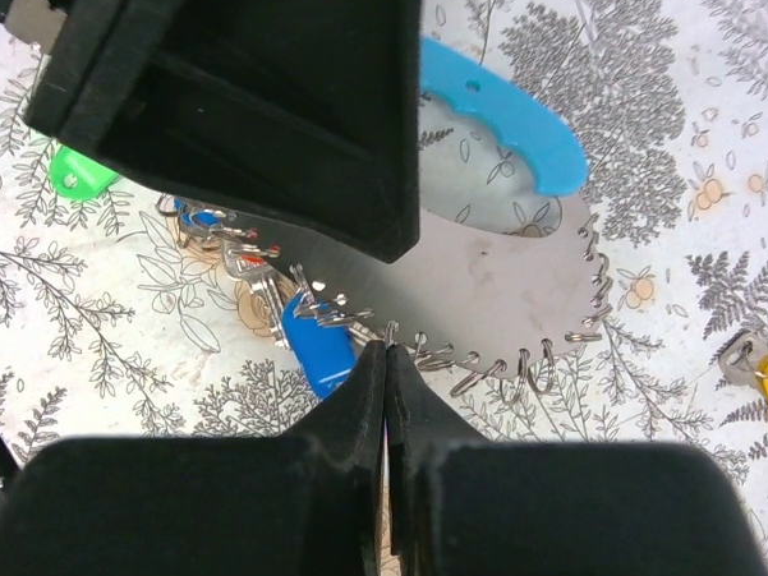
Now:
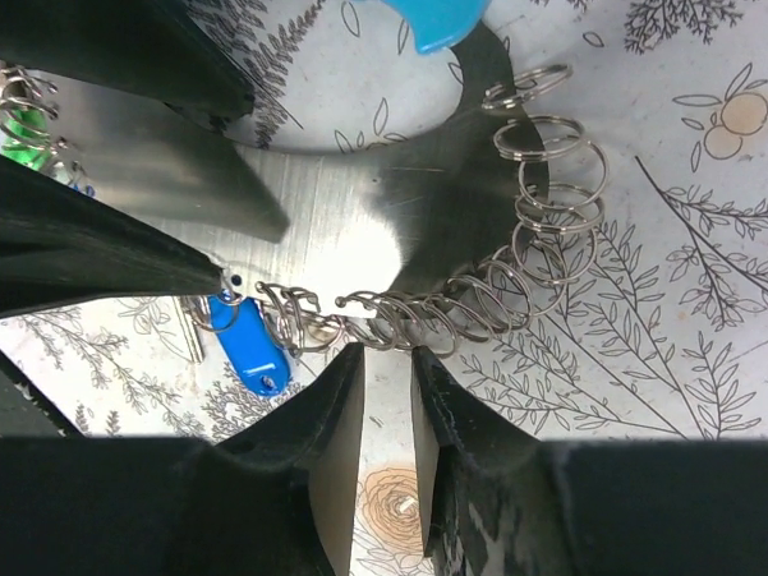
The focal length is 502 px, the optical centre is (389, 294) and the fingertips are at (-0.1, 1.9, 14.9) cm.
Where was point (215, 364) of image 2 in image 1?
[235, 360]
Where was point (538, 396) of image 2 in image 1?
[505, 433]
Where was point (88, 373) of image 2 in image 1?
[51, 338]
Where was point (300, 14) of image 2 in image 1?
[433, 131]
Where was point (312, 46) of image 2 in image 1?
[433, 153]
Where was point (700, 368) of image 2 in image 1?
[600, 428]
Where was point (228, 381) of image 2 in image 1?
[240, 379]
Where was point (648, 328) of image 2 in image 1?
[579, 397]
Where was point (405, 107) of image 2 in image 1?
[480, 216]
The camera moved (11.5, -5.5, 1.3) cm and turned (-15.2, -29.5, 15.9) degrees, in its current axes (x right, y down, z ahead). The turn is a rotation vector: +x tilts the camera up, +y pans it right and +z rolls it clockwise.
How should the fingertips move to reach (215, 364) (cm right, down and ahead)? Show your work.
In image 1: (235, 360)
Lens distortion: small
Without the rotation = (235, 360) rotated by (15.2, 29.5, -15.9) degrees = (503, 227)
Disparity in x = 503 − 215 = 288 px
Pixels from centre = 503 − 389 = 114 px
Depth = (focal length × move right − pixels from centre × move ahead) / disparity = (502 × 11.5 − 114 × 1.3) / 288 = (5773 − 148.2) / 288 = 5624.8 / 288 = 19.5 cm
Right of the camera = (x − centre x) × depth / focal length = (215 − 389) × 19.5 / 502 = -6.8 cm
Down from the camera = (y − centre y) × depth / focal length = (364 − 294) × 19.5 / 502 = 2.7 cm
From the fingertips = (right, down, depth) − fingertips = (-6.8, 2.7, 19.5) − (-0.1, 1.9, 14.9) = (-6.7, 0.8, 4.6) cm
Between the fingers? no
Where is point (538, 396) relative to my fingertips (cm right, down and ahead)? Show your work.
In image 1: (505, 433)
Lens distortion: small
Without the rotation = (505, 433) rotated by (15.2, 29.5, -15.9) degrees = (864, 226)
Disparity in x = 864 − 538 = 326 px
Pixels from centre = 864 − 389 = 475 px
Depth = (focal length × move right − pixels from centre × move ahead) / disparity = (502 × 11.5 − 475 × 1.3) / 326 = (5773 − 617.5) / 326 = 5155.5 / 326 = 15.8 cm
Right of the camera = (x − centre x) × depth / focal length = (538 − 389) × 15.8 / 502 = 4.7 cm
Down from the camera = (y − centre y) × depth / focal length = (396 − 294) × 15.8 / 502 = 3.2 cm
From the fingertips = (right, down, depth) − fingertips = (4.7, 3.2, 15.8) − (-0.1, 1.9, 14.9) = (4.8, 1.3, 0.9) cm
Between the fingers? maybe
